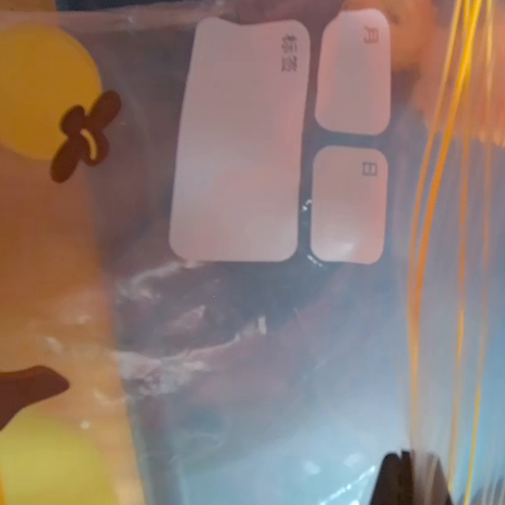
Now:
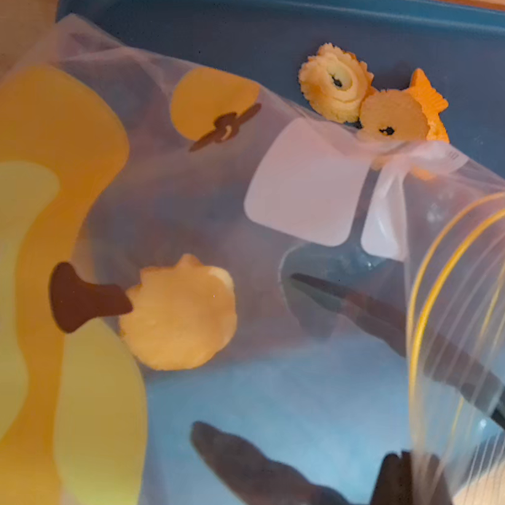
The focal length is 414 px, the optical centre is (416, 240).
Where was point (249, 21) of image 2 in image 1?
out of view
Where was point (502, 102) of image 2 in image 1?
out of view
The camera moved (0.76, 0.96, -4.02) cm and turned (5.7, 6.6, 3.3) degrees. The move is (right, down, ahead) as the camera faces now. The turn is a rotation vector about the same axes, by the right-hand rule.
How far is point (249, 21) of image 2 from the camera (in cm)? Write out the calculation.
Match in image 1: out of view, so can't triangulate
Depth: about 21.1 cm
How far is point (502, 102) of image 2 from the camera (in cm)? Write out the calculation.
Match in image 1: out of view, so can't triangulate
Depth: about 29.6 cm
